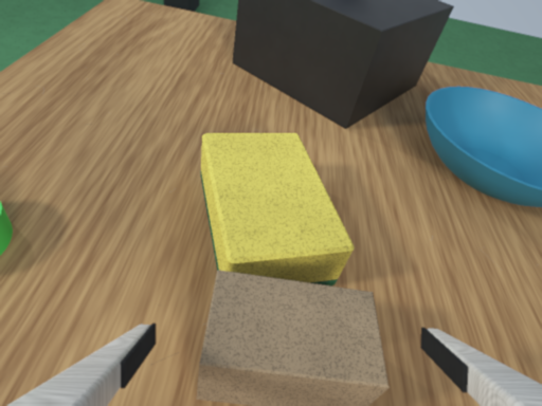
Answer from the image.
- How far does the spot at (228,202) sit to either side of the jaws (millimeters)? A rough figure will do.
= 31 left
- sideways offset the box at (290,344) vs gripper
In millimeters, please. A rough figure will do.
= 1 right
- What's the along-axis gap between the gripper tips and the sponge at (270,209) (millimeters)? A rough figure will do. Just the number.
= 65
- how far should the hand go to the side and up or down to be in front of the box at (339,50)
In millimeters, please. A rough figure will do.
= 55 right; 180 up
